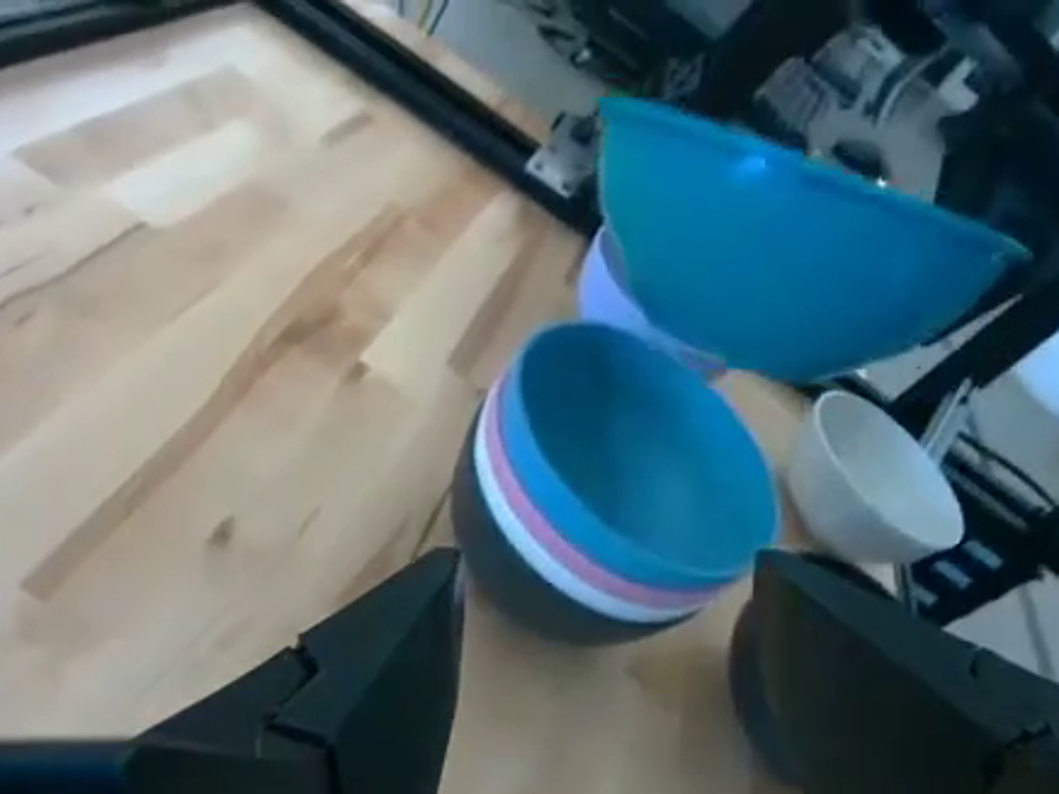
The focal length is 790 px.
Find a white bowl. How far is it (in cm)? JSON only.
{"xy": [836, 477], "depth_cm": 56.7}
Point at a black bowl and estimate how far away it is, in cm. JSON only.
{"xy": [523, 596], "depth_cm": 36.3}
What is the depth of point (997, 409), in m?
3.35
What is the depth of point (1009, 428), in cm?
327.0
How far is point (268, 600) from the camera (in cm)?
35.1
